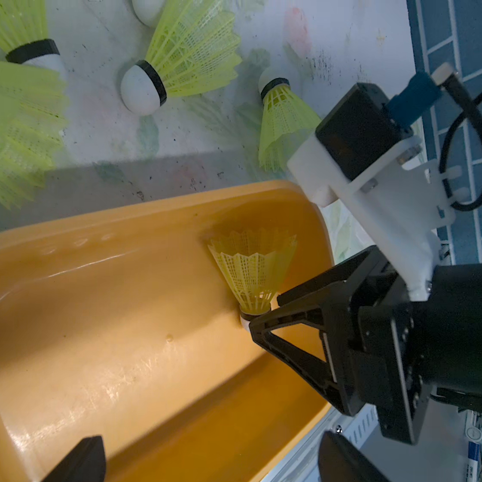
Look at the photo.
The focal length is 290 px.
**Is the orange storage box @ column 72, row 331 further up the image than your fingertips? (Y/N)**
Y

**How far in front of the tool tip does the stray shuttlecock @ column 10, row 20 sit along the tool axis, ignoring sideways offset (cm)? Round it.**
~11 centimeters

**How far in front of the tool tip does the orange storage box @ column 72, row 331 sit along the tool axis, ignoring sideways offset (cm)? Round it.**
~8 centimeters

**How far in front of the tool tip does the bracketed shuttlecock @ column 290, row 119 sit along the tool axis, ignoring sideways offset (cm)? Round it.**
~20 centimeters

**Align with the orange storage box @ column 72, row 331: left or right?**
left

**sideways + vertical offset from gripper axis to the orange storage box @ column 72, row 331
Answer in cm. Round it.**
left by 8 centimeters; down by 2 centimeters

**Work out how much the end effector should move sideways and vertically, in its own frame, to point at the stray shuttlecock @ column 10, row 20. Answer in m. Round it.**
left by 0.10 meters; up by 0.13 meters

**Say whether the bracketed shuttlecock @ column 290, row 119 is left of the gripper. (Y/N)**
N

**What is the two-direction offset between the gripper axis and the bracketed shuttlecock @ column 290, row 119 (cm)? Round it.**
right by 6 centimeters; up by 9 centimeters

